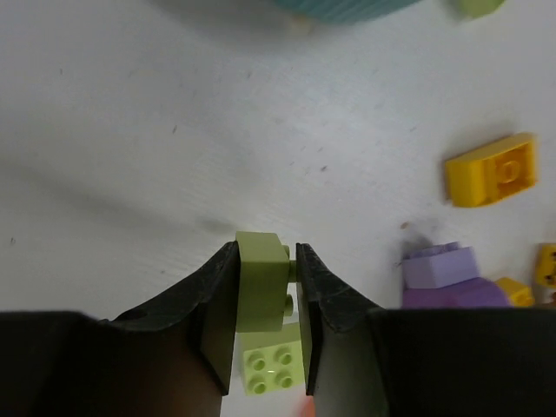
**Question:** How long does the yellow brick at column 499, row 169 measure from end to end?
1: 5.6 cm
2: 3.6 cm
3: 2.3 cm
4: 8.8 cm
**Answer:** 1: 5.6 cm

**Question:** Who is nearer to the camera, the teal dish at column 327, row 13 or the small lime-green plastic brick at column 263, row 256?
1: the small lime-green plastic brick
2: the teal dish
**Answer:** 1: the small lime-green plastic brick

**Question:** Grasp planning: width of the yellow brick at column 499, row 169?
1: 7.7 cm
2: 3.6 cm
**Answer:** 2: 3.6 cm

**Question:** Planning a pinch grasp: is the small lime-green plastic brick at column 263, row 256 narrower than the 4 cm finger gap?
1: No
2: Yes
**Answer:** 2: Yes

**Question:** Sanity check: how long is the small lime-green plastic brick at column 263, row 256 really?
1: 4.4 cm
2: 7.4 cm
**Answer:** 1: 4.4 cm

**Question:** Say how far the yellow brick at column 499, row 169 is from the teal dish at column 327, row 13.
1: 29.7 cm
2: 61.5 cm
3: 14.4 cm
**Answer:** 3: 14.4 cm

